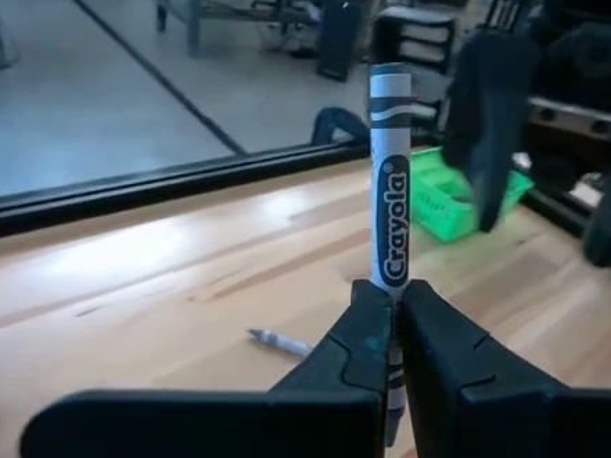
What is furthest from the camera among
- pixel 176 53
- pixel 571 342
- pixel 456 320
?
pixel 176 53

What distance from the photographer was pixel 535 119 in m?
0.175

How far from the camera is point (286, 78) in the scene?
3.433m

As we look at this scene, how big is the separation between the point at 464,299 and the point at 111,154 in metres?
2.104

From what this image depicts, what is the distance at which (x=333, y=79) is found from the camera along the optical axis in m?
3.619

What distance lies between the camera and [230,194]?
49.3 centimetres

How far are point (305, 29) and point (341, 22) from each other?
718 millimetres

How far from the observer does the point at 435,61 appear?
19.8 centimetres

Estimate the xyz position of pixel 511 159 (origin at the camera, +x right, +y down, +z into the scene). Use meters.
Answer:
(0.063, -0.021, 0.132)

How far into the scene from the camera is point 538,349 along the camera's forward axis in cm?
38.1

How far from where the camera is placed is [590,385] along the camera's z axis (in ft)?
1.169

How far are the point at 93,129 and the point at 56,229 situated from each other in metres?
2.166

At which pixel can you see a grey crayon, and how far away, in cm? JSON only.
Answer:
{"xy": [388, 181], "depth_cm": 9.4}

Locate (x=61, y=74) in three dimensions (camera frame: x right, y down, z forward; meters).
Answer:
(-1.427, -0.917, 2.791)

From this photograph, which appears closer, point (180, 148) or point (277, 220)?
point (277, 220)

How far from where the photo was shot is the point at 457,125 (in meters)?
0.181

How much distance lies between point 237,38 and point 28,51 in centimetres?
162.5

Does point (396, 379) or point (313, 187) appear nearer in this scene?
point (396, 379)
